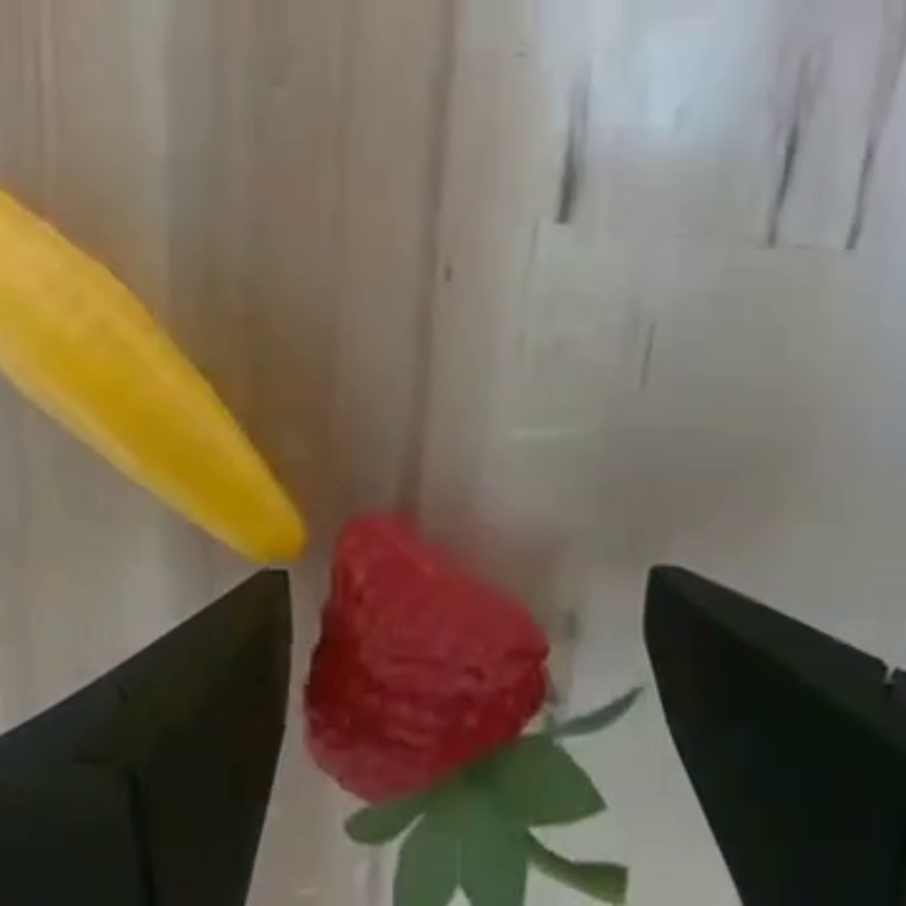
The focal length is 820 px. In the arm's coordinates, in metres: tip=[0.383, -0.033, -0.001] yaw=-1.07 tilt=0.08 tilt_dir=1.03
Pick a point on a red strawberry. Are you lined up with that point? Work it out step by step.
Red strawberry: pixel (426, 683)
Where the gripper would land: (469, 597)
Offset right in the picture ≈ -0.006 m
Offset up in the picture ≈ -0.005 m
Picture right, in the arm's axes = (cos(yaw), sin(yaw)) = (cos(-1.07), sin(-1.07)) = (0.480, -0.877)
Picture up, in the arm's axes = (-sin(yaw), cos(yaw)) = (0.877, 0.480)
Move = offset right × picture right + offset up × picture up = -0.006 × (0.480, -0.877) + (-0.005) × (0.877, 0.480) = (-0.007, 0.003) m
Target = tip + move = (0.383, -0.033) + (-0.007, 0.003) = (0.376, -0.030) m
Length of the move = √((-0.007)² + 0.003²) = 0.008 m
Lined up (within 0.02 m)? 0.008 < 0.02, so yes
